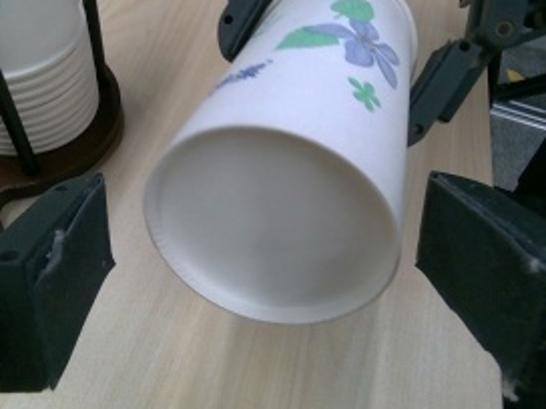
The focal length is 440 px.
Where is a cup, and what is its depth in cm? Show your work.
Location: (274, 195)
Edges: (178, 135), (404, 154)
Size in the image = √((404 - 178)² + (154 - 135)²) = 227 px
True size ≈ 4.6 cm
Depth = focal length · true size / size in the image = 440 · 4.6 / 227 = 8.9 cm
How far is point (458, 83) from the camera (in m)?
0.127
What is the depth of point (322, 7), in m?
0.114
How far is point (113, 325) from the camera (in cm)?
18.2
